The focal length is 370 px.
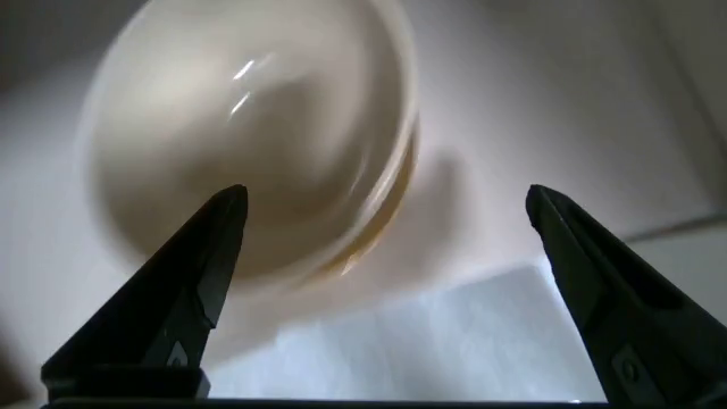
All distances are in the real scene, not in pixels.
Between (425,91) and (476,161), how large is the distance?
0.379 feet

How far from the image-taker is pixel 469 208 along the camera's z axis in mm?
457

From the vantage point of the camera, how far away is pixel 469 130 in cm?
47.5

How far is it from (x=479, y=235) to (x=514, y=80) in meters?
0.201

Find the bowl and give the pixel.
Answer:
(256, 148)

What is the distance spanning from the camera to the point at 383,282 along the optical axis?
470mm

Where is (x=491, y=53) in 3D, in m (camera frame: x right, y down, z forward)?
(0.165, -0.192, 0.474)

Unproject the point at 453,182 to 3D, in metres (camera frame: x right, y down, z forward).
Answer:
(0.114, -0.027, 0.465)

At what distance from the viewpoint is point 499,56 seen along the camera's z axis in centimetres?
47.1

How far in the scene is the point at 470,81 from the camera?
47.9 cm

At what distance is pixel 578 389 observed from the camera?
19.76 inches

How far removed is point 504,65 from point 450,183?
166mm

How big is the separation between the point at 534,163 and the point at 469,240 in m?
0.124

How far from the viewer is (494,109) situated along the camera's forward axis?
1.544 ft

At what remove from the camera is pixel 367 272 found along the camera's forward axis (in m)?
0.475
